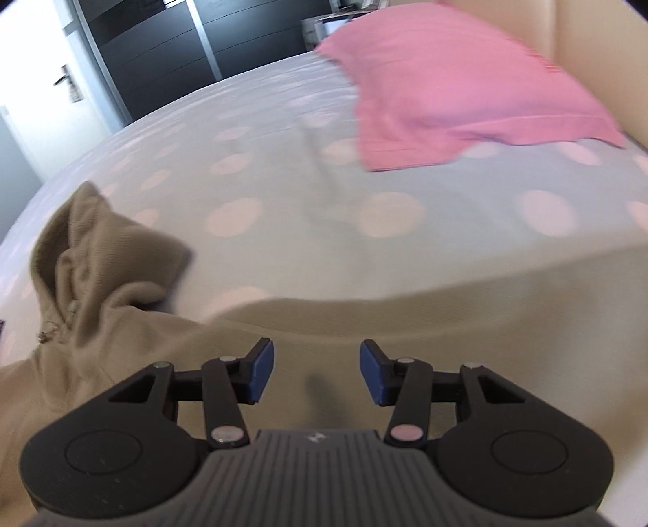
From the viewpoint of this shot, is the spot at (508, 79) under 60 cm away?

Yep

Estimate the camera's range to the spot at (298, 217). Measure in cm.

31.8 cm

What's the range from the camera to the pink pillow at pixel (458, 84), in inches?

13.2 in

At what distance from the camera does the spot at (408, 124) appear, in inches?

14.5 in

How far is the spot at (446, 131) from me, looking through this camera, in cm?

34.4 cm

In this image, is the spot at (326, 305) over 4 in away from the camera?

Yep

